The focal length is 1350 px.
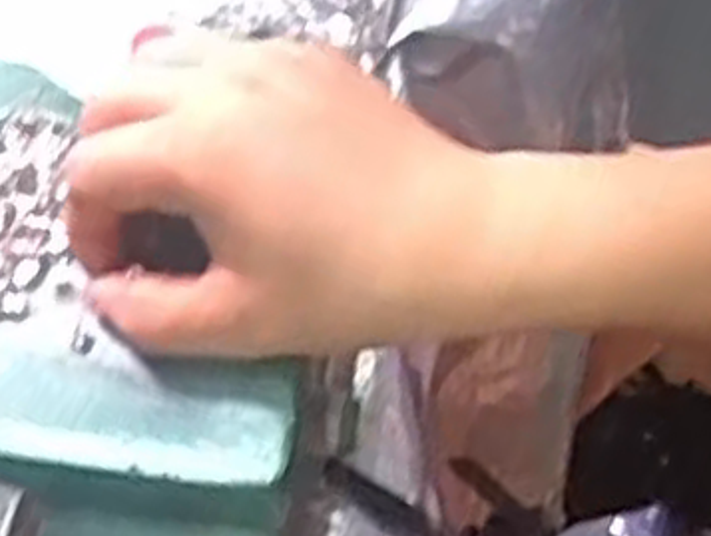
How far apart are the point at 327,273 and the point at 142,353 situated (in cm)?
8.4

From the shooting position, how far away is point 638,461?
3.607ft

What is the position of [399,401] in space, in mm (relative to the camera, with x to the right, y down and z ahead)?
(16, 50, 506)

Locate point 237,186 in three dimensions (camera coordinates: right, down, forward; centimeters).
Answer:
(-3.2, -2.2, 37.2)

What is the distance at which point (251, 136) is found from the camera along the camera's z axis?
0.376m

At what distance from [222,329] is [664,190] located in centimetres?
13.6

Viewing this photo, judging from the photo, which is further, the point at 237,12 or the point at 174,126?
the point at 237,12

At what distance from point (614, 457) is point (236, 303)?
76.3 centimetres

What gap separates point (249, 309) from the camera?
385mm

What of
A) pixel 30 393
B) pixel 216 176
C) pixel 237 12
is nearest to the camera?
pixel 216 176

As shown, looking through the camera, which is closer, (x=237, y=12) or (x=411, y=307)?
(x=411, y=307)

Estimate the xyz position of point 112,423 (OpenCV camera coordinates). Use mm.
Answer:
(-73, 47, 405)

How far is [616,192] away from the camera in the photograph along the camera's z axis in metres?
0.399

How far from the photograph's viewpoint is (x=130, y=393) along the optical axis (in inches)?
16.47

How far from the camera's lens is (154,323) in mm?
405

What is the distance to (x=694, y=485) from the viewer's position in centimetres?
110.8

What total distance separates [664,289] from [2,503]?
20.9 centimetres

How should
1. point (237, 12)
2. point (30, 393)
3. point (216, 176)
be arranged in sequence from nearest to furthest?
point (216, 176) → point (30, 393) → point (237, 12)

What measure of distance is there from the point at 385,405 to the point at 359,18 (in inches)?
7.53

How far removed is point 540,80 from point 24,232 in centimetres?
31.6

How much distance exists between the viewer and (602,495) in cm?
109.7

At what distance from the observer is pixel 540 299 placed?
0.383m
